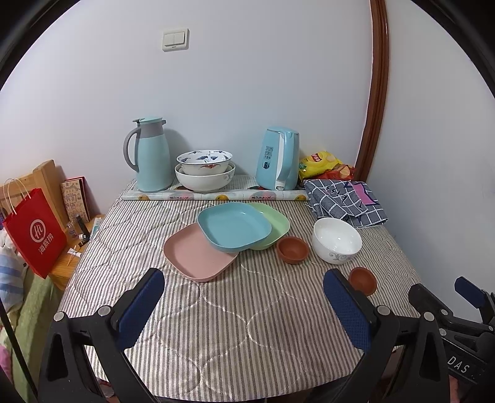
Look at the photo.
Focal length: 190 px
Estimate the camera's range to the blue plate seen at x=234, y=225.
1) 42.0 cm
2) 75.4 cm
1) 42.0 cm
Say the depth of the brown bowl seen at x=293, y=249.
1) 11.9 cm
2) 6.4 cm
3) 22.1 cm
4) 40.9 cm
4) 40.9 cm
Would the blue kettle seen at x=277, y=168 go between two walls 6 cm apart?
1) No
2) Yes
1) No
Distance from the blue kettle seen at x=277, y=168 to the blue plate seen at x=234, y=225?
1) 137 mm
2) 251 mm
2) 251 mm
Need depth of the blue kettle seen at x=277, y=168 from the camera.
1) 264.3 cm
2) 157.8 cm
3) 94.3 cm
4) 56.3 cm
4) 56.3 cm
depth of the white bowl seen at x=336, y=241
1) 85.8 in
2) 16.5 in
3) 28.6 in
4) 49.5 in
2) 16.5 in
